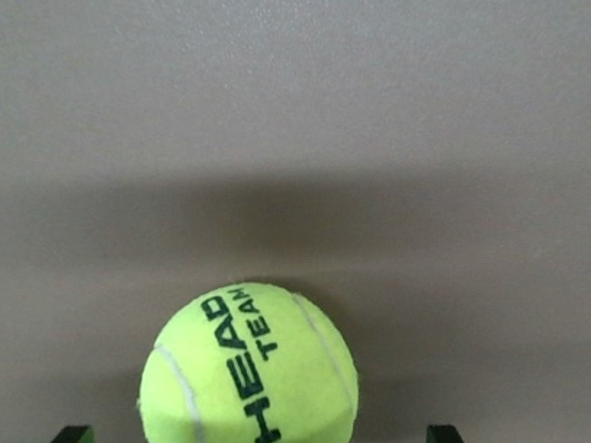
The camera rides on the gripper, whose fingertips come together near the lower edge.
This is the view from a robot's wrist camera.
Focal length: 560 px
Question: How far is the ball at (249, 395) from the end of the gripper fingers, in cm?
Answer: about 2.6 cm

